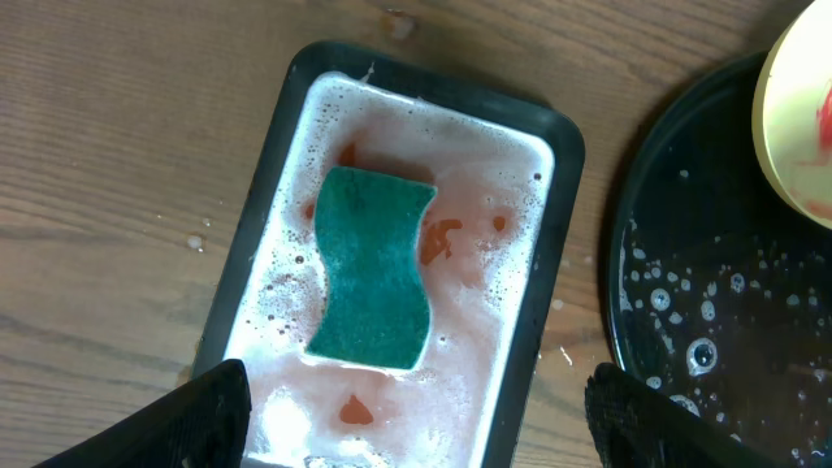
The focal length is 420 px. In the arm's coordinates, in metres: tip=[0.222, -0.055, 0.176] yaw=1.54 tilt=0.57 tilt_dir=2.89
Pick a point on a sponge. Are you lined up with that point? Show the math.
Sponge: at (373, 271)
Spot straight below the gripper: (378, 314)
Gap right in the image: about -0.003 m
Gap up in the image: about 0.027 m
Image right, in the arm's axes = (cos(yaw), sin(yaw)) = (cos(1.54), sin(1.54)) = (0.031, 1.000)
Image up, in the arm's axes = (-sin(yaw), cos(yaw)) = (-1.000, 0.031)
Move = gap right * image right + gap up * image up = -0.003 * (0.031, 1.000) + 0.027 * (-1.000, 0.031) = (-0.027, -0.002) m
New position = tip + move = (0.222, -0.055) + (-0.027, -0.002) = (0.195, -0.057) m
Length of the move = sqrt((-0.027)^2 + (-0.002)^2) = 0.027 m
Lined up (within 0.02 m)? 0.027 >= 0.02, so no
